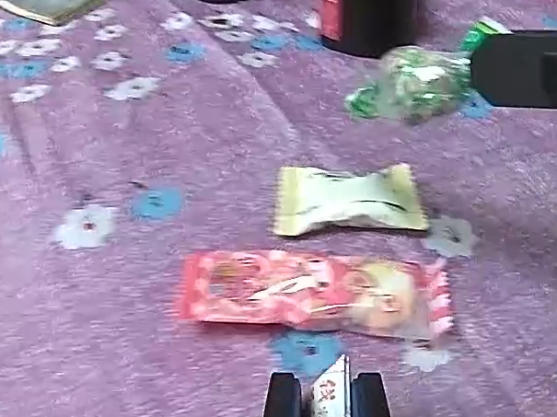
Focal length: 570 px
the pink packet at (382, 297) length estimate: 95 mm
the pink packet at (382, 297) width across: 27 mm
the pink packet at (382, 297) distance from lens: 190 mm
